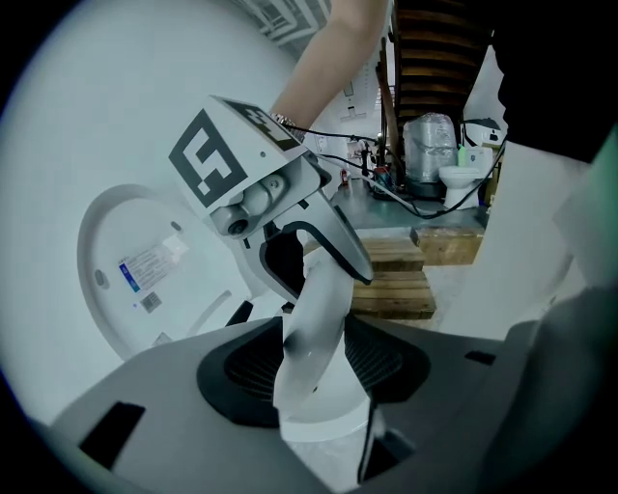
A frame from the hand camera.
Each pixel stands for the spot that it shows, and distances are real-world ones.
[INFO] distance between point (x=236, y=166) and point (x=264, y=169): 1.7 cm
[INFO] point (x=236, y=166) distance to camera: 7.1 cm
[INFO] range to point (x=264, y=169): 7.2 cm
[INFO] point (x=238, y=153) z distance from camera: 6.7 cm
[INFO] camera-to-point (x=322, y=282) distance: 10.9 cm
[INFO] farther from camera (point (x=365, y=217) vs point (x=365, y=240)): Point (x=365, y=217)
